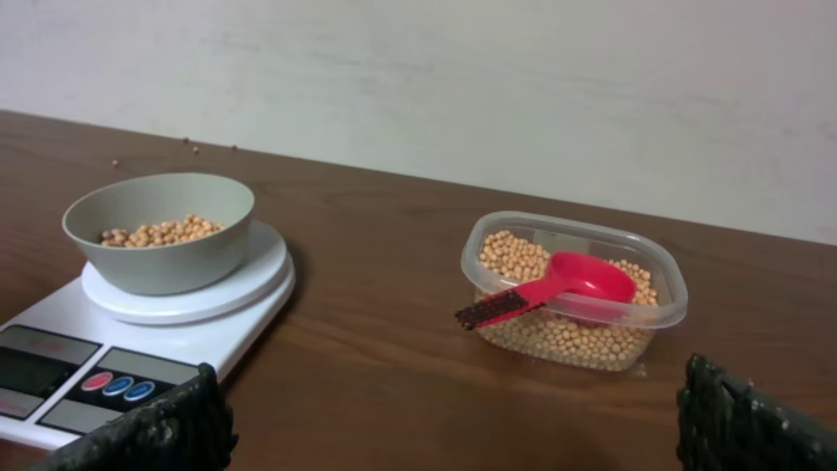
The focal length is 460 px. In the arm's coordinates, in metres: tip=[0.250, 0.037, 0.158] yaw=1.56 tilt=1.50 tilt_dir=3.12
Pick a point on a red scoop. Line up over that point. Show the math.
Red scoop: pixel (580, 274)
Where the gripper would land: below the image
Error right in the image ≈ 0.108 m
Error up in the image ≈ 0.225 m
Image right, in the arm's axes = (cos(yaw), sin(yaw)) = (cos(1.56), sin(1.56)) = (0.011, 1.000)
Image up, in the arm's axes = (-sin(yaw), cos(yaw)) = (-1.000, 0.011)
Move = error right × image right + error up × image up = 0.108 × (0.011, 1.000) + 0.225 × (-1.000, 0.011) = (-0.224, 0.110) m
Goal = tip + move = (0.250, 0.037) + (-0.224, 0.110) = (0.026, 0.147) m
Distance to move = √((-0.224)² + 0.110²) = 0.250 m
Lined up before moving (within 0.02 m)? 0.250 ≥ 0.02, so no
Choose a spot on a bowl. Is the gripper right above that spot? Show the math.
Bowl: pixel (166, 269)
Where the gripper would land: below the image
Error right in the image ≈ -0.174 m
Error up in the image ≈ 0.183 m
Image right, in the arm's axes = (cos(yaw), sin(yaw)) = (cos(1.56), sin(1.56)) = (0.011, 1.000)
Image up, in the arm's axes = (-sin(yaw), cos(yaw)) = (-1.000, 0.011)
Move = error right × image right + error up × image up = -0.174 × (0.011, 1.000) + 0.183 × (-1.000, 0.011) = (-0.185, -0.172) m
Goal = tip + move = (0.250, 0.037) + (-0.185, -0.172) = (0.065, -0.135) m
Distance to move = √((-0.185)² + (-0.172)²) = 0.253 m
Lined up (within 0.02 m)? 0.253 ≥ 0.02, so no
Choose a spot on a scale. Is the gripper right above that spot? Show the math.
Scale: pixel (104, 345)
Where the gripper would land: below the image
Error right in the image ≈ -0.214 m
Error up in the image ≈ 0.162 m
Image right, in the arm's axes = (cos(yaw), sin(yaw)) = (cos(1.56), sin(1.56)) = (0.011, 1.000)
Image up, in the arm's axes = (-sin(yaw), cos(yaw)) = (-1.000, 0.011)
Move = error right × image right + error up × image up = -0.214 × (0.011, 1.000) + 0.162 × (-1.000, 0.011) = (-0.164, -0.212) m
Goal = tip + move = (0.250, 0.037) + (-0.164, -0.212) = (0.086, -0.175) m
Distance to move = √((-0.164)² + (-0.212)²) = 0.268 m
Lined up (within 0.02 m)? 0.268 ≥ 0.02, so no
